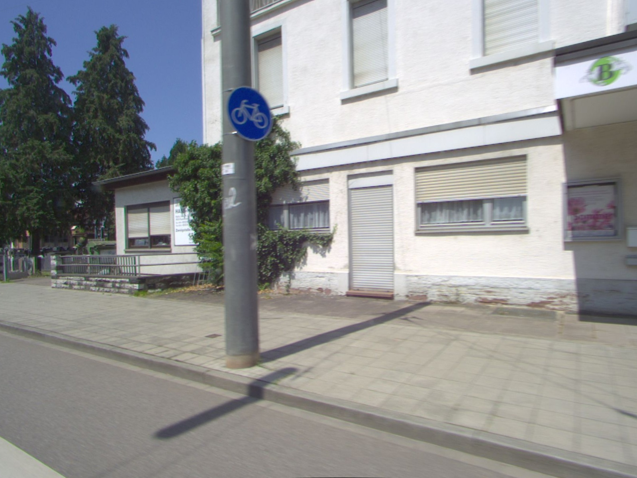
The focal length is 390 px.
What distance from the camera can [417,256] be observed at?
821 centimetres

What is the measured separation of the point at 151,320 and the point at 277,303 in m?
2.57

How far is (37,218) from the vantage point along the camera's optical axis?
23.5 metres

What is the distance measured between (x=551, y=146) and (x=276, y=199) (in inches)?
256

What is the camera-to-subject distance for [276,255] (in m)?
10.3

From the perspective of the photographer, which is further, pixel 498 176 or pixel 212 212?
pixel 212 212

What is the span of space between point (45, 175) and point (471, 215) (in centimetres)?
2657

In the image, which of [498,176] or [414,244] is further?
[414,244]

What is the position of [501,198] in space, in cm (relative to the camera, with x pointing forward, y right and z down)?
(730, 349, -75)

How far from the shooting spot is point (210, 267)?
1116 centimetres

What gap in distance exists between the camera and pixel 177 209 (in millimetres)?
12815

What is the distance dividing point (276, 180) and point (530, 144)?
5942 millimetres

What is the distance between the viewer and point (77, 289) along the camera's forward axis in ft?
41.1

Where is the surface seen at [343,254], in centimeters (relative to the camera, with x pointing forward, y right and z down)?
(926, 61, 35)

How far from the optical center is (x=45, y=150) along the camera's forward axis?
2483 cm

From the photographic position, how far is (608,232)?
6.29 m

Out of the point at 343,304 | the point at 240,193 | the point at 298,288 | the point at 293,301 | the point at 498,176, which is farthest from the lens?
the point at 298,288

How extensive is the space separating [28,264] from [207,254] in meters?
11.4

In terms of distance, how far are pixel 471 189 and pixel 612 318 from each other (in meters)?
3.19

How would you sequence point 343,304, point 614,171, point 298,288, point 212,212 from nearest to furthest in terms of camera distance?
point 614,171 < point 343,304 < point 298,288 < point 212,212

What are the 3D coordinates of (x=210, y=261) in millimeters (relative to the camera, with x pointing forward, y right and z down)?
(11542, -3135, 625)

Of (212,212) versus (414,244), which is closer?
(414,244)

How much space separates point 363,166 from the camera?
8.96 m
